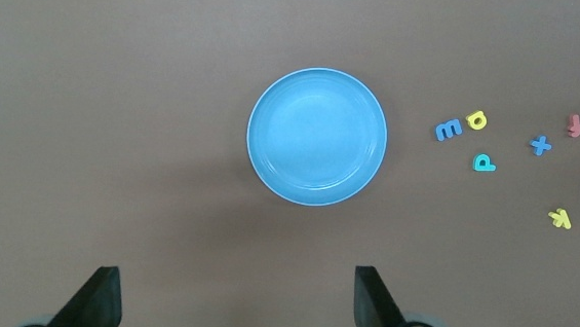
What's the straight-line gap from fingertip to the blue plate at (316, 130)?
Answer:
42.6 centimetres
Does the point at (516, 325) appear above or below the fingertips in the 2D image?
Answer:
below
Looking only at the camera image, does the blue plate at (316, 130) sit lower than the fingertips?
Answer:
no
